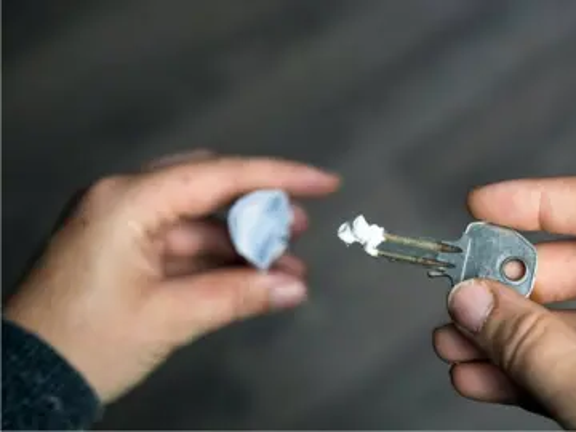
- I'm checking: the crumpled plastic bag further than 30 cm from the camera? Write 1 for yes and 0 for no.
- 1
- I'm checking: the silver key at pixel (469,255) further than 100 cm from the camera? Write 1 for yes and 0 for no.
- 0
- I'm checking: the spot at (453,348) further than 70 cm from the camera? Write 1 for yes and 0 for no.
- 0
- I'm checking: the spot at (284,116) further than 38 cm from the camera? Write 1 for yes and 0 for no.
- 1
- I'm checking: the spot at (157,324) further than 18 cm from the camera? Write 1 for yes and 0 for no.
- 1
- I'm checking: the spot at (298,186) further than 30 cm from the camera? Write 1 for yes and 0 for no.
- 1
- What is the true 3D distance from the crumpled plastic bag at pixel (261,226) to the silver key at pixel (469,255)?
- 7.6 cm
